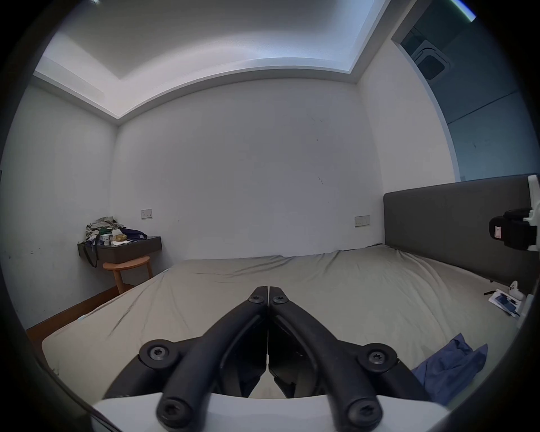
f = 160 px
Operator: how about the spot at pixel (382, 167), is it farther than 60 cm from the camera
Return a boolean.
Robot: true
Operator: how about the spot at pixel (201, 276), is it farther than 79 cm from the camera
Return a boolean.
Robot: true
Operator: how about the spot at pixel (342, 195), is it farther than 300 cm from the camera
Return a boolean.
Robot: false
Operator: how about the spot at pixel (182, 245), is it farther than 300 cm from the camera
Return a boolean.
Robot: false
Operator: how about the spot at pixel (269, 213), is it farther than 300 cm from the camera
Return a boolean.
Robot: false
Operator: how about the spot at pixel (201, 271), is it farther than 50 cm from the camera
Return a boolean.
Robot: true
